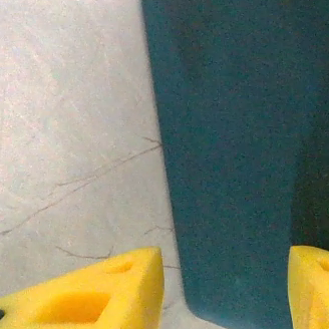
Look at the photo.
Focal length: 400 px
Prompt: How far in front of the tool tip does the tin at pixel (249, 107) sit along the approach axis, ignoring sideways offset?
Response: 2.8 centimeters

